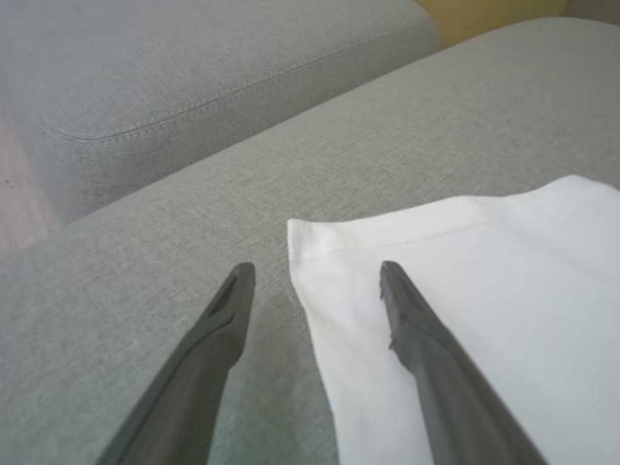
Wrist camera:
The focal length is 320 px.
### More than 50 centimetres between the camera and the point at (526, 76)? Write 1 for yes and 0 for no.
0

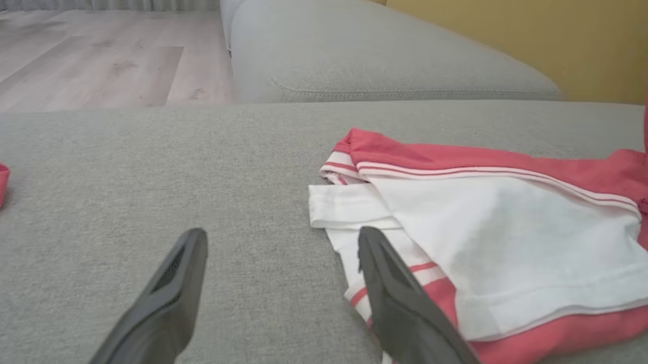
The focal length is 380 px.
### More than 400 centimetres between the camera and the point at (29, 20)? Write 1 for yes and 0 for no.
0

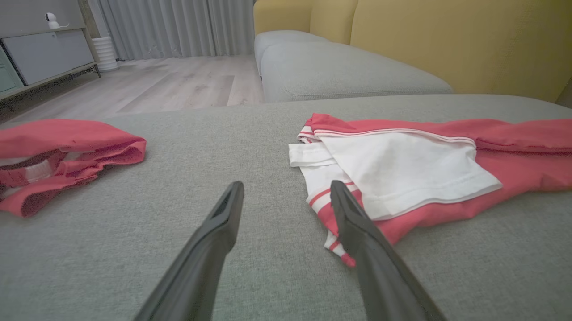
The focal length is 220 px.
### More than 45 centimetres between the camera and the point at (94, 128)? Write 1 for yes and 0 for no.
0

